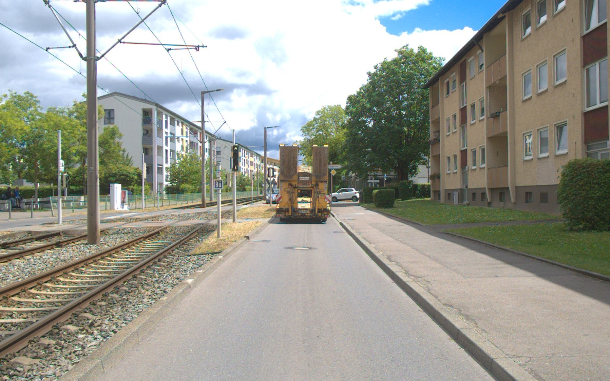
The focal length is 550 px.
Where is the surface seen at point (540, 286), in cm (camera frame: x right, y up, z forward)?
(339, -131, 788)

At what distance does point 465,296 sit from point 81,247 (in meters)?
12.2

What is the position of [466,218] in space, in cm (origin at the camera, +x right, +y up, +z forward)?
(649, -107, 2204)

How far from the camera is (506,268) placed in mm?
9688

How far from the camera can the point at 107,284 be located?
896cm

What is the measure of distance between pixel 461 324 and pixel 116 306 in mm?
4775

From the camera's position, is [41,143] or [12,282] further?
[41,143]

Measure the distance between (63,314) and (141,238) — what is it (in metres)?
11.3

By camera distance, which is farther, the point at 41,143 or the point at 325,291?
the point at 41,143

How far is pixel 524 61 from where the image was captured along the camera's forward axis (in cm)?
2616

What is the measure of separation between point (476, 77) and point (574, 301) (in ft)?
95.4

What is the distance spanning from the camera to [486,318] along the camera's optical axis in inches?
242

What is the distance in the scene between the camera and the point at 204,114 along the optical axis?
46430 mm

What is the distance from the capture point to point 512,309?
21.6 ft

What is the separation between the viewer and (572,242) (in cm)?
1239

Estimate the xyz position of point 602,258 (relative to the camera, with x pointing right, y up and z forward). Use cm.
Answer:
(549, -119, 1011)

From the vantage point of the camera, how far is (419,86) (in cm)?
4840

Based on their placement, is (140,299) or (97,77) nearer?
(140,299)

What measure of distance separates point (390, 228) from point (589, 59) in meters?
9.47

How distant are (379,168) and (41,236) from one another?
41.0 metres

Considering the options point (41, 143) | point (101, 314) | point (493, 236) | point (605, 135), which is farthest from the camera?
point (41, 143)

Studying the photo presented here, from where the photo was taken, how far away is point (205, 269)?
971 cm

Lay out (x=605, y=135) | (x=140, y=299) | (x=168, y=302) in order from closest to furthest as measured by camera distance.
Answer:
(x=168, y=302), (x=140, y=299), (x=605, y=135)
